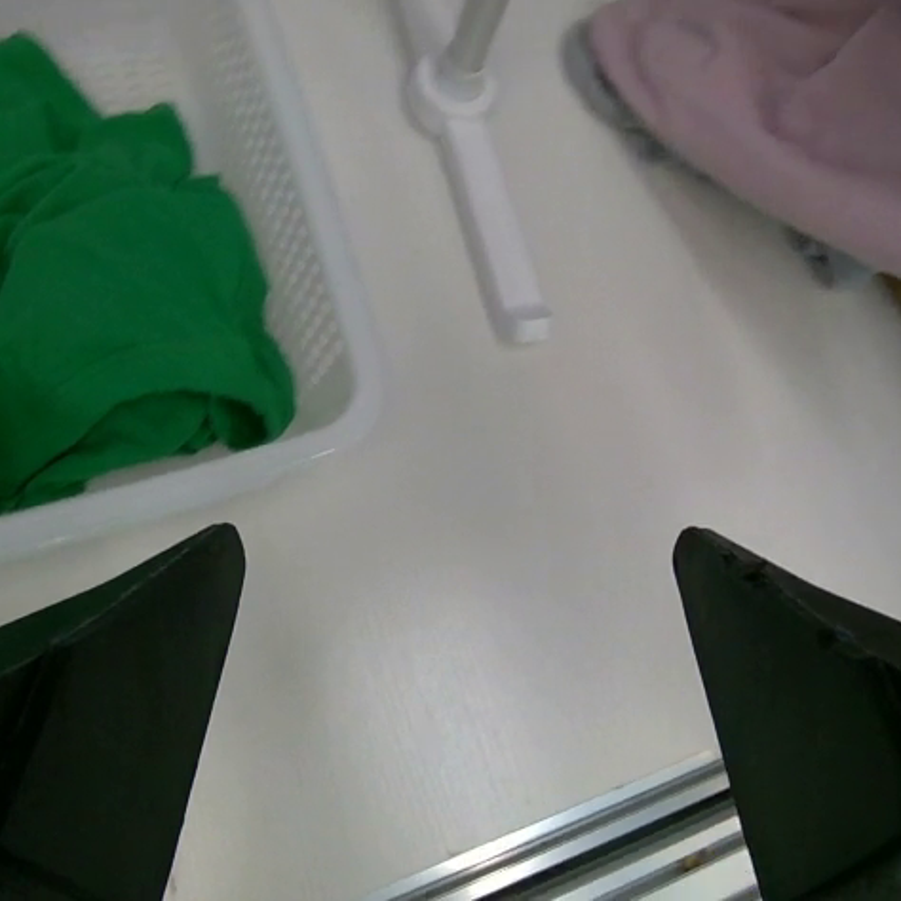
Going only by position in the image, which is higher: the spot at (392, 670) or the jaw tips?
The jaw tips.
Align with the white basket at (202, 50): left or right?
Left.
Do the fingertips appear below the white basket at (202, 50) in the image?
Yes.
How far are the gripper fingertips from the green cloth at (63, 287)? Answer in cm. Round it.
29 cm.
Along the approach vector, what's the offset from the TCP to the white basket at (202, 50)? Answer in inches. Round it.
15 in.
